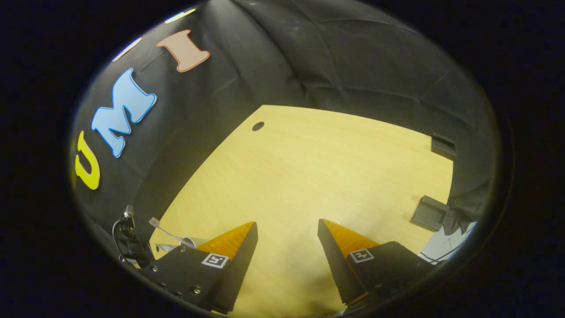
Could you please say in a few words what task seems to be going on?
No clear task; gripper held over a table
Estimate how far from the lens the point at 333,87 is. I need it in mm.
468
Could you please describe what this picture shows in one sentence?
A fisheye view shows a two-fingered gripper over a light wooden table, with dark fabric behind it and colourful letters on the left.
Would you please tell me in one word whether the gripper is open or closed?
Open
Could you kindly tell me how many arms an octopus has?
An octopus has eight arms.
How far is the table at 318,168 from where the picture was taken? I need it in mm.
320
